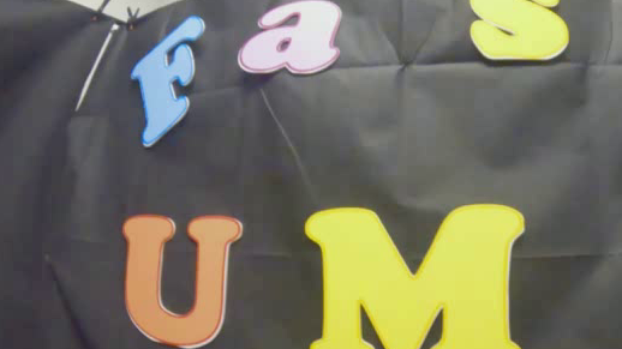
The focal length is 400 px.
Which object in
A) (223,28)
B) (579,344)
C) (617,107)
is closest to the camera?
(579,344)

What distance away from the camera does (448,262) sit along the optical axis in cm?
53.7

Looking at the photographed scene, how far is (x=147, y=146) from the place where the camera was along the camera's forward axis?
837 millimetres

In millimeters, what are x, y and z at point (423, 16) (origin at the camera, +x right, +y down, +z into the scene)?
(199, -361, 676)

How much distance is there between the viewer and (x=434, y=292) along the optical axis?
533mm

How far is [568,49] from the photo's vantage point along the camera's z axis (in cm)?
54.9

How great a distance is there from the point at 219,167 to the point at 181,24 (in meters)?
0.525

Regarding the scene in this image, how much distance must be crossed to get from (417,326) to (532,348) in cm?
18.9

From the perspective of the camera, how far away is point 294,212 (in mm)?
658

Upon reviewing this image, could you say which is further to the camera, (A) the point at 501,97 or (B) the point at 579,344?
(A) the point at 501,97

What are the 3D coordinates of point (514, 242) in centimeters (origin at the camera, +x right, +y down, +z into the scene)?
(30.2, 11.3, 50.7)

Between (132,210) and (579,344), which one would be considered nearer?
(579,344)

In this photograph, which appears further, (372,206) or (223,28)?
(223,28)

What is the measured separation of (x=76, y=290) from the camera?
0.786 metres

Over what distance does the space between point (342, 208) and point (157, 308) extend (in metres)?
0.456

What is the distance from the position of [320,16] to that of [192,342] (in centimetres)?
79.5

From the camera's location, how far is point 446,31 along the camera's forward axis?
2.126 feet

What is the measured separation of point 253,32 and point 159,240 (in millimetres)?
545

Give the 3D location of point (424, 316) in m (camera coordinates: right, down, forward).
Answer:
(0.167, 0.245, 0.529)

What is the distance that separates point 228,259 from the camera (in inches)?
26.80

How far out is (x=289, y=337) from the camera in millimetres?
606

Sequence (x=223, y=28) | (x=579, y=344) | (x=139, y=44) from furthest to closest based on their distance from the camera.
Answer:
(x=139, y=44) → (x=223, y=28) → (x=579, y=344)

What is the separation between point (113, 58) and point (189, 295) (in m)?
0.822
